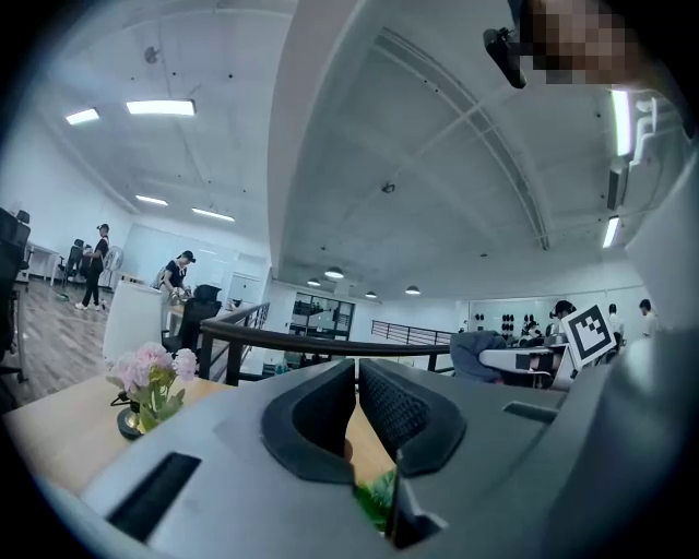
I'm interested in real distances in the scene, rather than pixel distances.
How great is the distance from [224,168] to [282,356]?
679.8cm

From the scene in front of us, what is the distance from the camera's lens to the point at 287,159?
977mm

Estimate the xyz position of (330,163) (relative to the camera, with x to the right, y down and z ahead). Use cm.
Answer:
(-35.7, -191.3, 239.7)

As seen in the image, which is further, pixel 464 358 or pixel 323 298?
pixel 323 298

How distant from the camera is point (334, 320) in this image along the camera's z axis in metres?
7.255

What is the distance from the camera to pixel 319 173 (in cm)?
262.1

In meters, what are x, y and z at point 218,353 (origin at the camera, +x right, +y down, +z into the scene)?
(-0.780, 0.441, 0.765)

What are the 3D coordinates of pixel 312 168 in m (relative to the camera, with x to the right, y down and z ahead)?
(-0.679, -1.916, 2.525)

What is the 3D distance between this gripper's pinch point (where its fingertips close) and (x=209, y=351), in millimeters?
875

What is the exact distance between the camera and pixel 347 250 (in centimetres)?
546.0

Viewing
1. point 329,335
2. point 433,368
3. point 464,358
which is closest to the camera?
point 464,358

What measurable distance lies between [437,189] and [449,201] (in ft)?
1.311

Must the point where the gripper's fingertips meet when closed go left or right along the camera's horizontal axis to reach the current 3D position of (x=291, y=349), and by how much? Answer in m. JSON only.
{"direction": "left", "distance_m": 0.306}

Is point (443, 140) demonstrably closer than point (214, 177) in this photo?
Yes

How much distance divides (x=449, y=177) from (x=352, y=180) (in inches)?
66.10

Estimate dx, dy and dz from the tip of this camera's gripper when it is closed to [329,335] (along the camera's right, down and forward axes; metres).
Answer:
(-1.015, 2.508, 6.967)

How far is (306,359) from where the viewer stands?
667.5cm

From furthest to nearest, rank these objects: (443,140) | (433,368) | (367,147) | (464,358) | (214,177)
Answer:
1. (214,177)
2. (367,147)
3. (443,140)
4. (433,368)
5. (464,358)

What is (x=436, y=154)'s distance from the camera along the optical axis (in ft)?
6.328

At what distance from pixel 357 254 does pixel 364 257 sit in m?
0.261

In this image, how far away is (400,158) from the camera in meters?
2.148

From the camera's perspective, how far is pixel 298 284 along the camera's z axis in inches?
266.73

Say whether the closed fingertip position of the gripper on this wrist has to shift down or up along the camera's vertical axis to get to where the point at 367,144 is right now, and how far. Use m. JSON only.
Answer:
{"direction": "up", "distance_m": 1.996}

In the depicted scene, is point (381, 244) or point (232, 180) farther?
point (381, 244)

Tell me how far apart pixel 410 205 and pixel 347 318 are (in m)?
5.636

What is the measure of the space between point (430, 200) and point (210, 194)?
547.5 centimetres

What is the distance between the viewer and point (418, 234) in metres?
3.953
